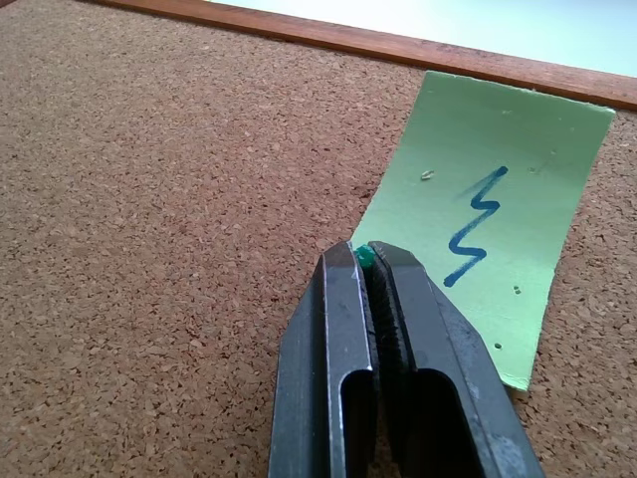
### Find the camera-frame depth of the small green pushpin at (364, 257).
9.5 centimeters.

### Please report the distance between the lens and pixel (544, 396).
8.3 centimeters.

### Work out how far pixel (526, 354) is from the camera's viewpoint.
8.8 centimeters.

